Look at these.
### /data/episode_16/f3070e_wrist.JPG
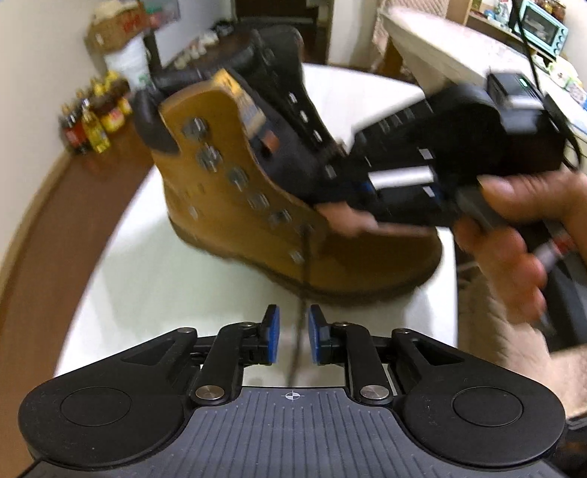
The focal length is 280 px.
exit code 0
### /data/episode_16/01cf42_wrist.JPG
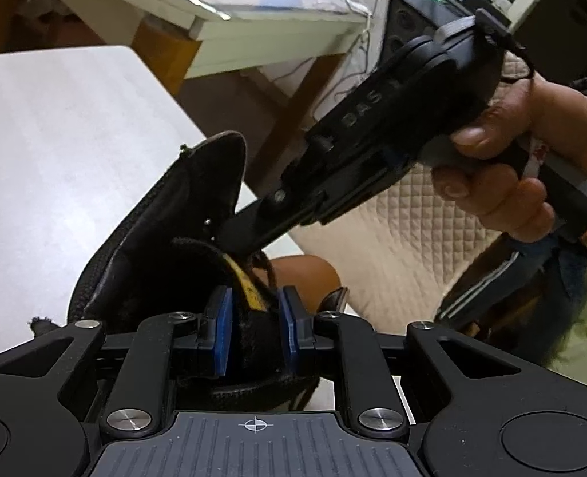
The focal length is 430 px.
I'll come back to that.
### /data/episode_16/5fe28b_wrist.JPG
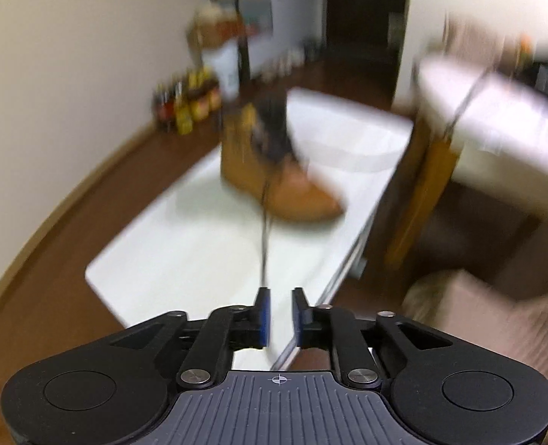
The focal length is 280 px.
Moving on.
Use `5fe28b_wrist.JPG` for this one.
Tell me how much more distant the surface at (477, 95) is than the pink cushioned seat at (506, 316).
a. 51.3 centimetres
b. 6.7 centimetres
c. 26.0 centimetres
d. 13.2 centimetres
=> d
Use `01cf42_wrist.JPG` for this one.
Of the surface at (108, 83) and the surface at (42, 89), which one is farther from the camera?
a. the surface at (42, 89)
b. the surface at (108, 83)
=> b
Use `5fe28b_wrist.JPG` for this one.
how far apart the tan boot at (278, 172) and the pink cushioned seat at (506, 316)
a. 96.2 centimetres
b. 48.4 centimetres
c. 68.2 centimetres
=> c
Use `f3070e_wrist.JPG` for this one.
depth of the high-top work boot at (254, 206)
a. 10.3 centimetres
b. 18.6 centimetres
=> b
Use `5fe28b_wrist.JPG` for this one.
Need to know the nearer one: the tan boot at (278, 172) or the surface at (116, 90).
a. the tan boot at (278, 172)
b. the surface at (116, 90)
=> a
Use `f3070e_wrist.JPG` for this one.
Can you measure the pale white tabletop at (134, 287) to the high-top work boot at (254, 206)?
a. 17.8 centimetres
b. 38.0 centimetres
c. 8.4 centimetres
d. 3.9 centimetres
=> a
